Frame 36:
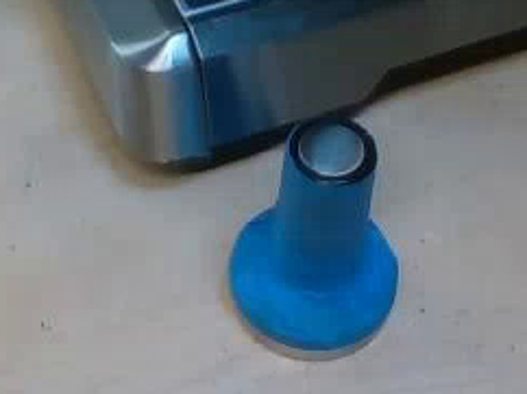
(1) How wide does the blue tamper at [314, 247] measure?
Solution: Around 1.8 inches.
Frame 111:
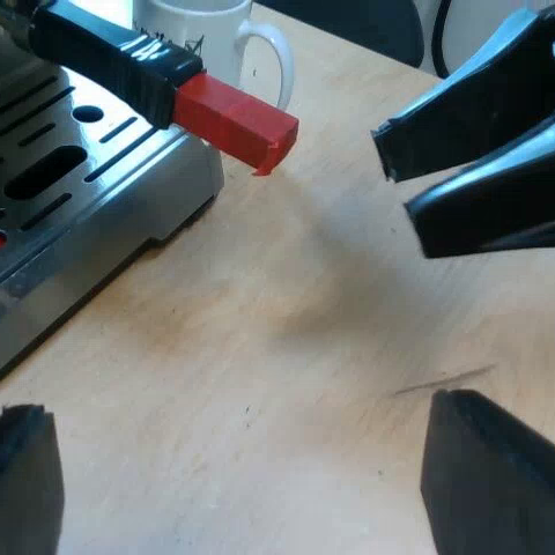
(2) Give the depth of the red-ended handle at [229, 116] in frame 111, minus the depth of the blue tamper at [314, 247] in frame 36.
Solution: -4.1 inches.
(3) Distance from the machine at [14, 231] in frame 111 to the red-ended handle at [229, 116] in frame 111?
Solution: Around 5.6 inches.
